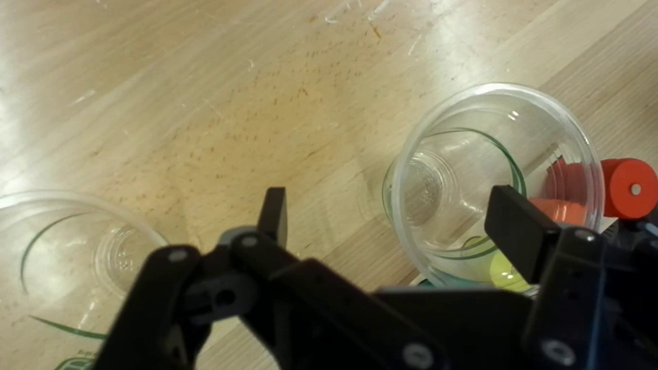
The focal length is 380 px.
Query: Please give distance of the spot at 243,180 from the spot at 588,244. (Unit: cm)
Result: 21.0 cm
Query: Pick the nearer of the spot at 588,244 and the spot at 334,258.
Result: The spot at 588,244
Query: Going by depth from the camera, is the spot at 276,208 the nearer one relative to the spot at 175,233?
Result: Yes
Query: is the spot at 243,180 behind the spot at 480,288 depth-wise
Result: Yes
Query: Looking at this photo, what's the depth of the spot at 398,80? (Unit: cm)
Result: 28.6 cm
